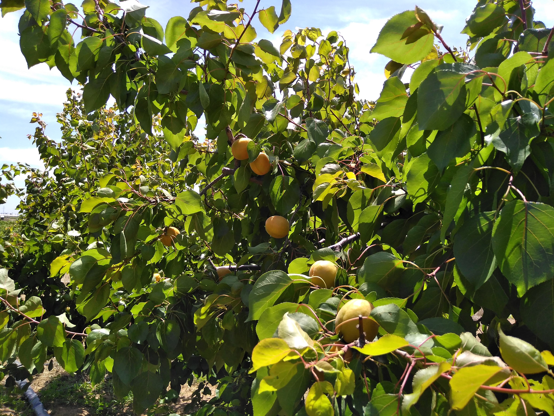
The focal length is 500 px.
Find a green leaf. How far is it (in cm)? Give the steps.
Position in the image: (476, 248)
Edges: (475, 289), (479, 212)
Size in pixels = sqrt((479 - 475)^2 + (289 - 212)^2) = 77 px
Real size ≈ 8.2 cm
Depth = focal length * real size / size in pixels = 500 * 8.2 / 77 = 53.2 cm
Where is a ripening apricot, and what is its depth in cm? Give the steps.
Position in the image: (352, 324)
Edges: (352, 299), (358, 337)
Size in pixels = sqrt((358 - 352)^2 + (337 - 299)^2) = 38 px
Real size ≈ 4.3 cm
Depth = focal length * real size / size in pixels = 500 * 4.3 / 38 = 56.6 cm
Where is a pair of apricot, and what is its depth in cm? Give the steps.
Position in the image: (243, 155)
Edges: (232, 142), (268, 171)
Size in pixels = sqrt((268 - 232)^2 + (171 - 142)^2) = 46 px
Real size ≈ 9.5 cm
Depth = focal length * real size / size in pixels = 500 * 9.5 / 46 = 103.3 cm
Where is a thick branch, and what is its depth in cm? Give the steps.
Position in the image: (217, 179)
Edges: (200, 193), (235, 169)
Size in pixels = sqrt((235 - 200)^2 + (193 - 169)^2) = 42 px
Real size ≈ 9.9 cm
Depth = focal length * real size / size in pixels = 500 * 9.9 / 42 = 117.9 cm
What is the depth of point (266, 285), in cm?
63.0
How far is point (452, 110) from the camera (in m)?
0.52
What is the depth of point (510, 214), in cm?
50.4
